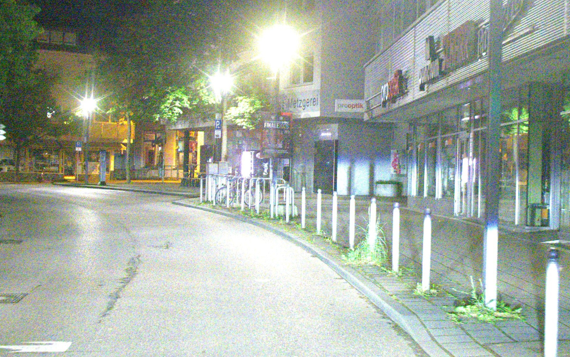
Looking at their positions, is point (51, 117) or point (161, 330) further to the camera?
point (51, 117)

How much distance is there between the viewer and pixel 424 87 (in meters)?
27.9

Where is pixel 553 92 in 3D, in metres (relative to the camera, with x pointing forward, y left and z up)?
(23.39, -5.60, 1.79)

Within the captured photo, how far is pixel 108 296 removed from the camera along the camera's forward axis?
41.9 feet

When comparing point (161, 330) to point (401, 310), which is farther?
point (401, 310)

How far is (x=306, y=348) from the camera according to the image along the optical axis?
9317mm

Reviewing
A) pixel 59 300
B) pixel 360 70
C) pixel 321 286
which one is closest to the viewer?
pixel 59 300

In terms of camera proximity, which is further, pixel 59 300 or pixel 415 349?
pixel 59 300

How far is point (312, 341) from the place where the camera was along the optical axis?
9.71 m

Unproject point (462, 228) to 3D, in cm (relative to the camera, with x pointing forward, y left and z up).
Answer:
(2459, -390, -110)

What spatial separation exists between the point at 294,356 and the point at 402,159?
38897 mm

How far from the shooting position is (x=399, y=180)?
158 feet

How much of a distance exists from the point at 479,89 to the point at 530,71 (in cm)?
420

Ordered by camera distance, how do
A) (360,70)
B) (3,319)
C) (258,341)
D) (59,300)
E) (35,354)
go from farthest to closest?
1. (360,70)
2. (59,300)
3. (3,319)
4. (258,341)
5. (35,354)

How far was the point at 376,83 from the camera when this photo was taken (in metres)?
38.7

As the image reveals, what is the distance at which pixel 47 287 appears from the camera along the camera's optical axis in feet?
45.4

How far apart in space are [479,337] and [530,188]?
14.2 m

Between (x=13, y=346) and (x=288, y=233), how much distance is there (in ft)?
46.9

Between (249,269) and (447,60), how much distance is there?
1001cm

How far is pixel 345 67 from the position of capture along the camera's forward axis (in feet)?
154

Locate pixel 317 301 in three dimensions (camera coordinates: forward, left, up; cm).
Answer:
(1244, -36, -136)

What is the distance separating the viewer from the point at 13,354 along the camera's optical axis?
898cm

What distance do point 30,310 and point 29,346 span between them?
7.43 ft
